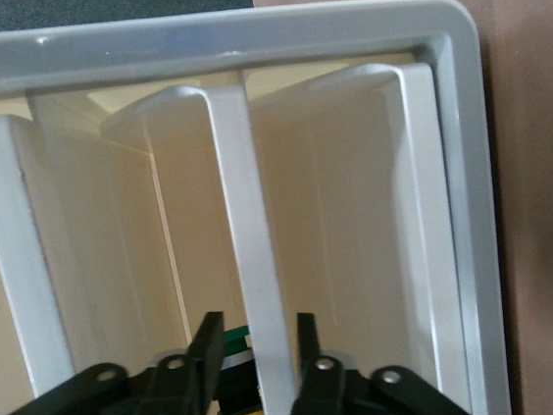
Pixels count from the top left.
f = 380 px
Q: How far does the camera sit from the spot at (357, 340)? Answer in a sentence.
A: In this image, the depth of the spot at (357, 340) is roughly 9.3 inches.
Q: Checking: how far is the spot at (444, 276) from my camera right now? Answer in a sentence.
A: In this image, the depth of the spot at (444, 276) is roughly 5.5 inches.
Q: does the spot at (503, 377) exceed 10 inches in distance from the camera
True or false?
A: False.
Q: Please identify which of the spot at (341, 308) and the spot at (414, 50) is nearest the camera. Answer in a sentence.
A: Of the spot at (341, 308) and the spot at (414, 50), nearest the camera position is the spot at (414, 50).
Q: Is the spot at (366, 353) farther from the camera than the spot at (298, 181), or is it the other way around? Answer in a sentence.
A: Of the spot at (366, 353) and the spot at (298, 181), the more distant from the viewpoint is the spot at (298, 181).
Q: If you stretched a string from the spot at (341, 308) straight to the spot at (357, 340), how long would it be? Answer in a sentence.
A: The distance separating the spot at (341, 308) and the spot at (357, 340) is roughly 0.9 inches.
